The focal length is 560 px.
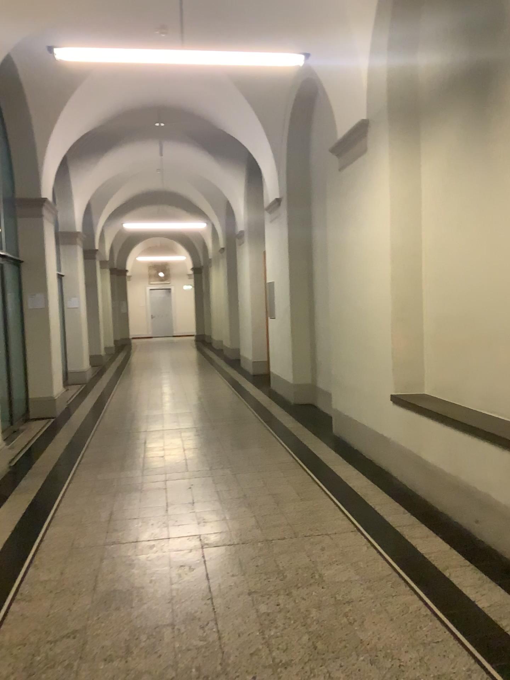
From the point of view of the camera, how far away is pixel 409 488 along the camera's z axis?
429 centimetres

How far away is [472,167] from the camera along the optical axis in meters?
3.82

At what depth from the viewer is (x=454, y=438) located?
148 inches

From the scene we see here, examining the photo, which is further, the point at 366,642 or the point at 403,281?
the point at 403,281

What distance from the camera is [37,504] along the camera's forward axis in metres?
4.20

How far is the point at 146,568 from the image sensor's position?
3.18 m

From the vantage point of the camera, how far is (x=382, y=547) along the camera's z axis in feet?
11.0

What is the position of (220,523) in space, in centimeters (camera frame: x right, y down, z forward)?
(-22, 128, 379)

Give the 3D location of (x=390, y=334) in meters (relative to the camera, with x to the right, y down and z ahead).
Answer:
(1.16, 0.02, 4.78)

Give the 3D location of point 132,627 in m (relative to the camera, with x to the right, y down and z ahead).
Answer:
(-0.56, 1.36, 2.62)

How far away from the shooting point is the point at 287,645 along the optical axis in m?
2.45

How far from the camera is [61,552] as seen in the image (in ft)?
11.2

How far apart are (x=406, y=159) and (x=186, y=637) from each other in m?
3.76

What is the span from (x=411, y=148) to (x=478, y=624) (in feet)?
11.3

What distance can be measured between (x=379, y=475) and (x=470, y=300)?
1.67 meters

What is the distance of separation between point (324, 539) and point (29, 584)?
171 cm

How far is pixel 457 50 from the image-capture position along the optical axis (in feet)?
13.0

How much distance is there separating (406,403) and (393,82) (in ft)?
8.39

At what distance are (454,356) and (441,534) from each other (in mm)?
1308
